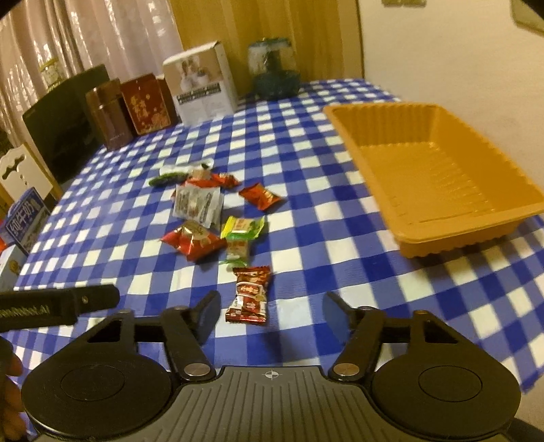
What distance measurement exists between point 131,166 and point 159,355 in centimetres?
44.2

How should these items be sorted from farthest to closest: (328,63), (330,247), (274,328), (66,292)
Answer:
(328,63) > (330,247) > (274,328) > (66,292)

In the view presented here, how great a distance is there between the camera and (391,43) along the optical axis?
1.414 feet

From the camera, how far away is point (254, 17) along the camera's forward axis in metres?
0.490

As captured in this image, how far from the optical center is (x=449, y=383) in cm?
4.4

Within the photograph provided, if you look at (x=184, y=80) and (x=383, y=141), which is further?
(x=184, y=80)

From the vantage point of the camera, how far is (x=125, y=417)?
36mm

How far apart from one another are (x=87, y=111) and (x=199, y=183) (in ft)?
2.364

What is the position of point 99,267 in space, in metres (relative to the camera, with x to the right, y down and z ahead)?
(-0.228, 0.044, 0.286)

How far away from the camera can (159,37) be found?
3.440 ft

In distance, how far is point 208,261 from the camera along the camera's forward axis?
0.259 metres

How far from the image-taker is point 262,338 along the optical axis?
19.2 cm

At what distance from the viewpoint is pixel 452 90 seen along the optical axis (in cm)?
31.7

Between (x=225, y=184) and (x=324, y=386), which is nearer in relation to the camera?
(x=324, y=386)

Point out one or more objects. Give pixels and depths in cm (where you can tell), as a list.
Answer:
- red packet (259, 195): 29.6 cm
- green pouch (168, 177): 38.2 cm
- tray (438, 238): 15.0 cm
- red bag (193, 239): 24.6 cm
- clear packet (197, 203)
- yellow-green candy (242, 226): 26.9 cm

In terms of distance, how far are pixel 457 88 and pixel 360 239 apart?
0.361 m

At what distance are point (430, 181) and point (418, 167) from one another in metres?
0.035

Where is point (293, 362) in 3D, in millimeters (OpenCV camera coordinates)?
(18, 95, 174)
